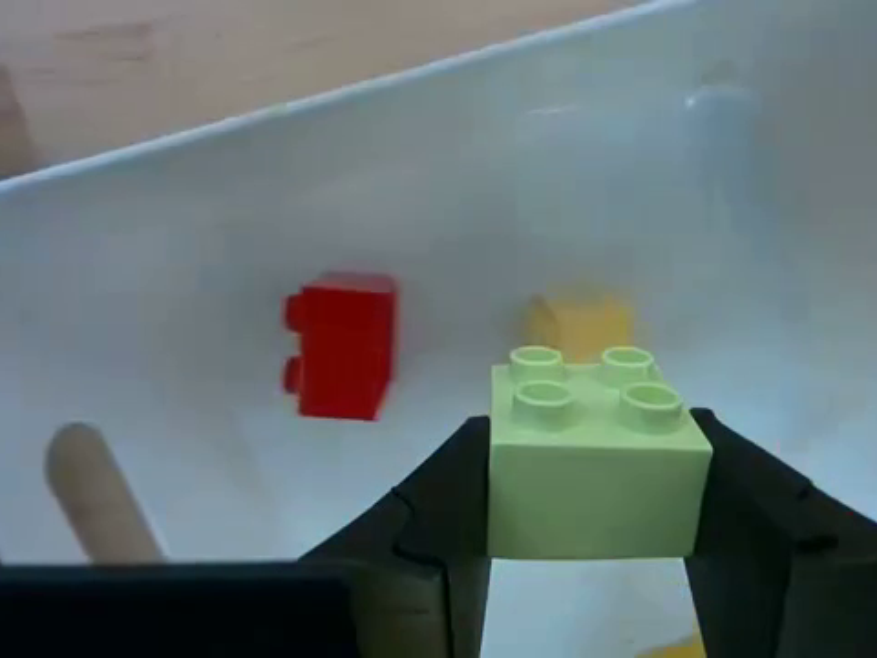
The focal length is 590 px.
**Question:** Could a parallel gripper set to 1 cm close around the light green brick at (594, 457)?
**Answer:** No.

**Question:** How long would a straight line from the red brick at (344, 344) to the light green brick at (594, 457) be?
**Answer:** 8.6 cm.

